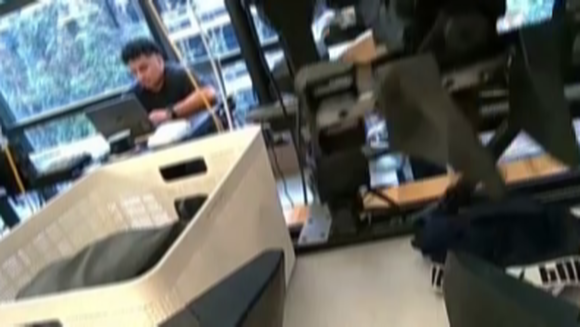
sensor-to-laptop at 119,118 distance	7.8 ft
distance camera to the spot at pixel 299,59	2.1 ft
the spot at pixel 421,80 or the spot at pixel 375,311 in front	the spot at pixel 421,80
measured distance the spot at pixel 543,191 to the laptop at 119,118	6.9 ft
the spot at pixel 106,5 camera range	11.4 ft
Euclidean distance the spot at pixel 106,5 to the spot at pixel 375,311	11.4 ft
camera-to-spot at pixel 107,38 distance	11.7 ft
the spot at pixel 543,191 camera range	2.3 ft
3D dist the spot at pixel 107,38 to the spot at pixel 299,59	10.8 ft
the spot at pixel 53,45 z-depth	11.9 ft
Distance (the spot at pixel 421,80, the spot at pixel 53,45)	12.8 ft
